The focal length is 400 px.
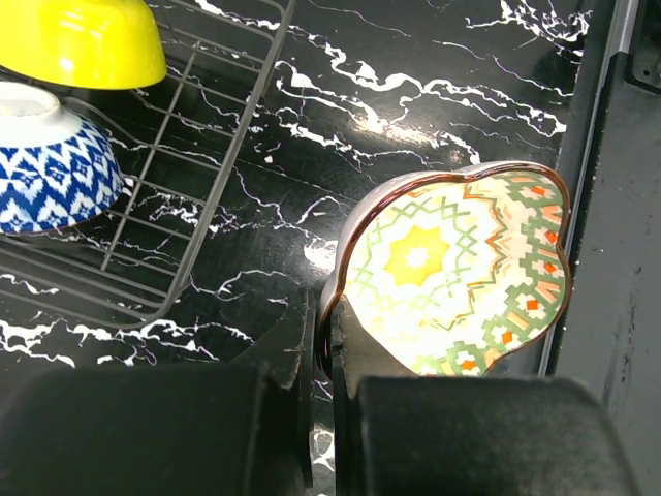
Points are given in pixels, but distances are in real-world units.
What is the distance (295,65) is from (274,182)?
112mm

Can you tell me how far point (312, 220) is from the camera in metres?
0.348

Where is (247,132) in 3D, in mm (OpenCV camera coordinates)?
(-74, -105, 353)

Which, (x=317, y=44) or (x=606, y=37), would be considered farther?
(x=606, y=37)

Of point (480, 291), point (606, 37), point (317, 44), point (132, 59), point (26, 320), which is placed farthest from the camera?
point (606, 37)

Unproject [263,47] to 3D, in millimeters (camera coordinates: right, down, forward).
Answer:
(-62, -187, 365)

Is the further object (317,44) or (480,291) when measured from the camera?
(317,44)

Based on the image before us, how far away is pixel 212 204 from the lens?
32.9 centimetres

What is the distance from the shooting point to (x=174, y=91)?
0.350m

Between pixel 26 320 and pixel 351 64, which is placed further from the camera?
pixel 351 64

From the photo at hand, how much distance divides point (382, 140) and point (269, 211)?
0.399 feet

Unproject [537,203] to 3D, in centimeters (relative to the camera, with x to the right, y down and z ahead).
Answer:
(7.1, -1.7, 13.9)

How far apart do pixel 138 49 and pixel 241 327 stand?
0.215 metres

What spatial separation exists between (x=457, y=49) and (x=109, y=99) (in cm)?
32.2

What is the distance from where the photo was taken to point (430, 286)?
17.3 centimetres

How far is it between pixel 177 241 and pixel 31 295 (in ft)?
0.392

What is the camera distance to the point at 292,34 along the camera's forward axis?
370 mm

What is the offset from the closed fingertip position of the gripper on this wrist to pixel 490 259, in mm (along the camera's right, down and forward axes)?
(67, -16, 15)

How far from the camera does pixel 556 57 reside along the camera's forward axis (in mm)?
397

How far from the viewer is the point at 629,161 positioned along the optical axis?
386mm

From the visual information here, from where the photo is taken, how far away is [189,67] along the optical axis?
35.5cm

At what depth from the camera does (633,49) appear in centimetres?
39.9

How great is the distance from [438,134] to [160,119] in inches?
9.77

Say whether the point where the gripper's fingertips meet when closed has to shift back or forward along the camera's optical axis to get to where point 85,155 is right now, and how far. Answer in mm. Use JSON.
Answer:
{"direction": "forward", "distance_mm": 103}

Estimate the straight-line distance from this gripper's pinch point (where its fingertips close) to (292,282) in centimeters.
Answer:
19.3

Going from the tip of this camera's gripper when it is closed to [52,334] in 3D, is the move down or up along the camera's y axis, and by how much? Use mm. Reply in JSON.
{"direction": "down", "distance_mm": 46}

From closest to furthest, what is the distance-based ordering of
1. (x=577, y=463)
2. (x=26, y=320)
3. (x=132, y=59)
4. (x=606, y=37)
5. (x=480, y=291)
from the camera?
1. (x=577, y=463)
2. (x=480, y=291)
3. (x=132, y=59)
4. (x=26, y=320)
5. (x=606, y=37)
